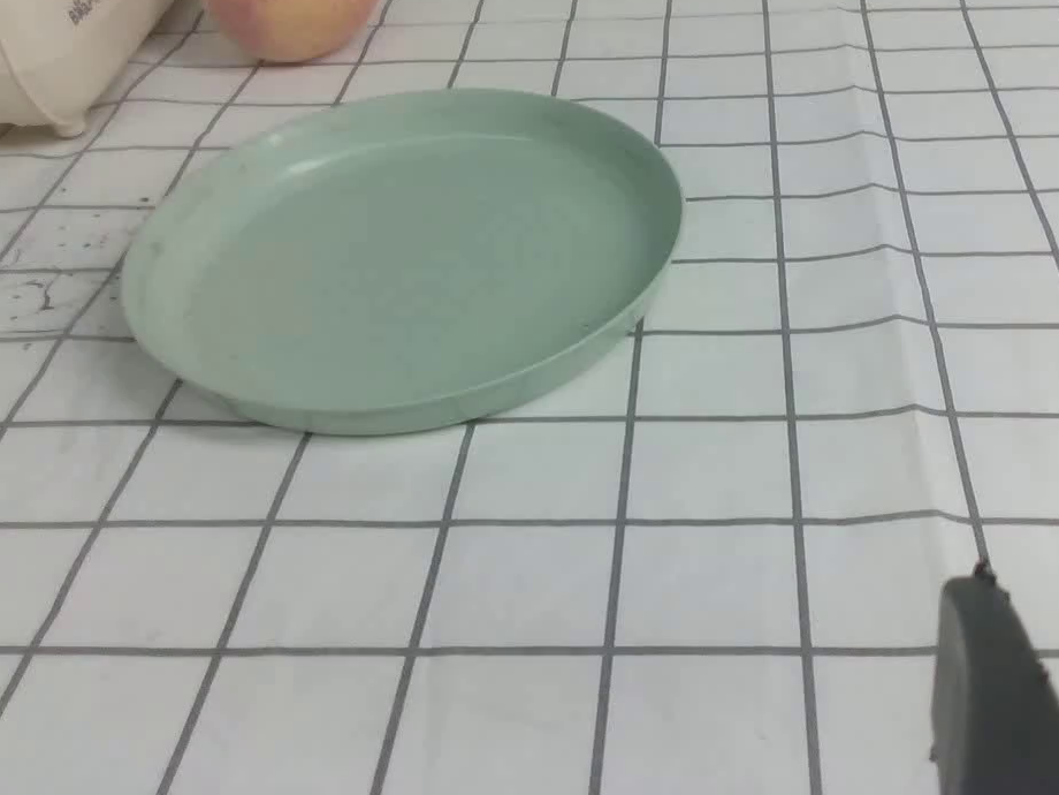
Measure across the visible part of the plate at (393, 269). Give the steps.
True size ≈ 18.4 cm
Edges: (129, 323), (682, 202)
Size in pixels = √((682 − 129)² + (323 − 202)²) = 566 px
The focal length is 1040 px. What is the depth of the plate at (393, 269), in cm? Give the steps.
Distance = focal length × true size ÷ size in pixels = 1040 × 18.4 ÷ 566 = 33.8 cm
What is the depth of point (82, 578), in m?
0.28
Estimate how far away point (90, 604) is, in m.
0.28
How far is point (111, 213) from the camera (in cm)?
41.2
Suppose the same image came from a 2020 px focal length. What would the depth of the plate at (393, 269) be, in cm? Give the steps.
Distance = focal length × true size ÷ size in pixels = 2020 × 18.4 ÷ 566 = 65.7 cm
